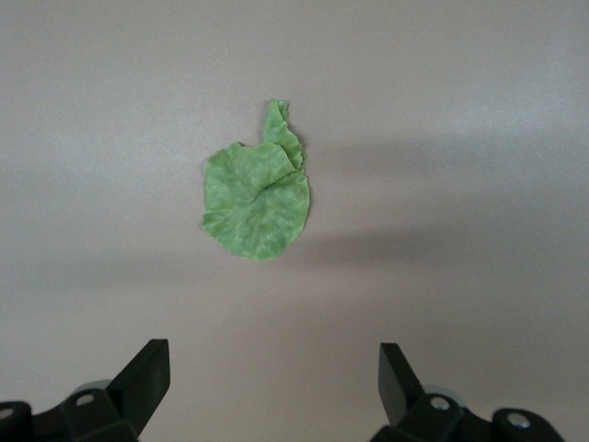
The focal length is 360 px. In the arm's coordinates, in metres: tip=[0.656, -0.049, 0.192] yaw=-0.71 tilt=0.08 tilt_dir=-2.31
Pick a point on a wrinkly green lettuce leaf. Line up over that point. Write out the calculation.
Wrinkly green lettuce leaf: at (256, 186)
Going straight down, the gripper lands at: (287, 254)
Offset right in the picture: about -0.026 m
Offset up in the picture: about 0.070 m
Picture right, in the arm's axes = (cos(yaw), sin(yaw)) = (cos(-0.71), sin(-0.71)) = (0.758, -0.652)
Picture up, in the arm's axes = (-sin(yaw), cos(yaw)) = (0.652, 0.758)
Move = offset right * picture right + offset up * picture up = -0.026 * (0.758, -0.652) + 0.070 * (0.652, 0.758) = (0.026, 0.070) m
Target = tip + move = (0.656, -0.049) + (0.026, 0.070) = (0.682, 0.021) m
Length of the move = sqrt(0.026^2 + 0.070^2) = 0.075 m
Lined up before moving (within 0.02 m)? 0.075 >= 0.02, so no
